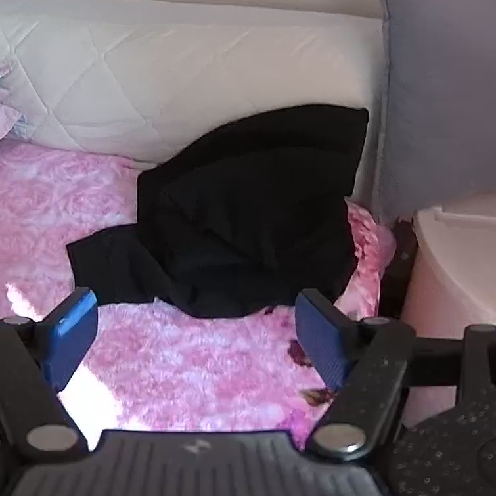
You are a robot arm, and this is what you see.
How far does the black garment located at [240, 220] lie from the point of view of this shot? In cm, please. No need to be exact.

about 64 centimetres

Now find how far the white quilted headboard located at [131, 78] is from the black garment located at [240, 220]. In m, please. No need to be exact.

about 0.36 metres

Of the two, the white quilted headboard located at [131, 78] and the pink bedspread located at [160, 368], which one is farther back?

the white quilted headboard

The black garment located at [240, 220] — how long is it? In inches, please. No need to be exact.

about 17 inches

